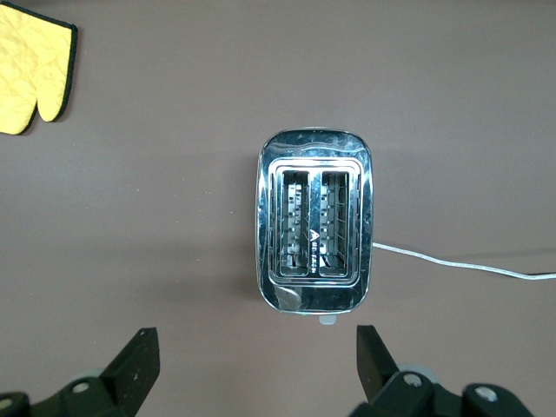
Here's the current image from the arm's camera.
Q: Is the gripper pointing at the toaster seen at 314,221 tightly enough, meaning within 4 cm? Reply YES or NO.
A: NO
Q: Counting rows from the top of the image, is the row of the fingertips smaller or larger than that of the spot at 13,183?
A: larger
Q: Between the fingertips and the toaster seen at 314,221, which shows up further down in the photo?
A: the fingertips
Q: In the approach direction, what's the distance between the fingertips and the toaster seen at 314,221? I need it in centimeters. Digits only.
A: 28.4
